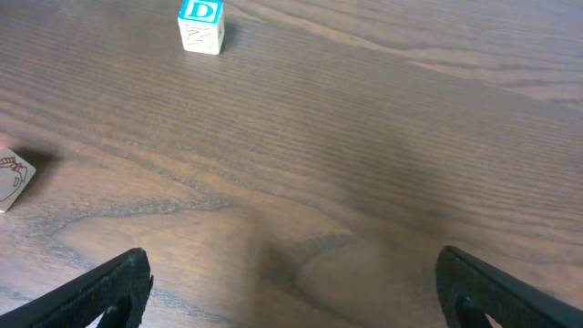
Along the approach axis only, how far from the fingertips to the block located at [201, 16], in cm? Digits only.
17.7

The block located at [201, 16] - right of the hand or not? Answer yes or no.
No

